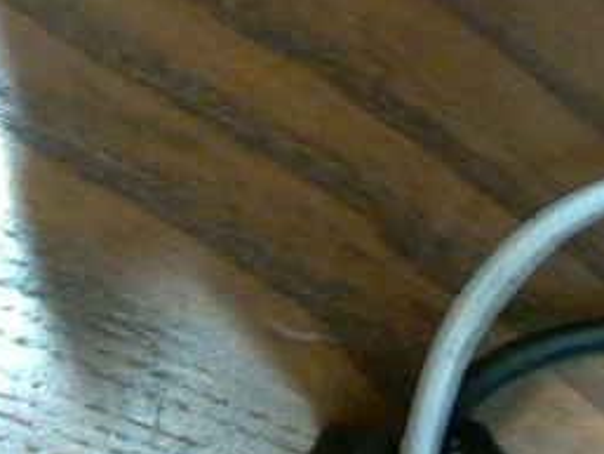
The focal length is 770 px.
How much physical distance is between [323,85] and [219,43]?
11 mm

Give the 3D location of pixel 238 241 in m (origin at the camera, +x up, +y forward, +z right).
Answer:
(-0.001, 0.082, -0.006)

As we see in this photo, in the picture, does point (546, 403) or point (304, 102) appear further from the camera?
point (546, 403)

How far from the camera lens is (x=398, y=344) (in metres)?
0.09

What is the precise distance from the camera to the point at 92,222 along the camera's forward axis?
3.14 inches

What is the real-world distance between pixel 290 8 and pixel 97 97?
2.0 cm

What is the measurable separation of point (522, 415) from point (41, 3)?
0.239 feet

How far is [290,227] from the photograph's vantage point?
0.08m

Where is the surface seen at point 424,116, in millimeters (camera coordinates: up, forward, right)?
(11, 76, 13)

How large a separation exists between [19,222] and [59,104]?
1.3 centimetres

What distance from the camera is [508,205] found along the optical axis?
8.2cm

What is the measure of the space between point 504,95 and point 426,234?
17 millimetres

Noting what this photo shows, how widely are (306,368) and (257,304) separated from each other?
0.035 feet

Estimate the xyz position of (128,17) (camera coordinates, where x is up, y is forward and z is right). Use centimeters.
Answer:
(1.9, 7.0, -1.5)

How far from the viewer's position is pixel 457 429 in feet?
0.29

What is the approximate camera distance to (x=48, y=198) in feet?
0.26

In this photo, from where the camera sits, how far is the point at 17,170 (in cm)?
7.6

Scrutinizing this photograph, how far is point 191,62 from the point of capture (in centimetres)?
7.2

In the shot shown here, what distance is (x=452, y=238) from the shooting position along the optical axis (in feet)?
0.27
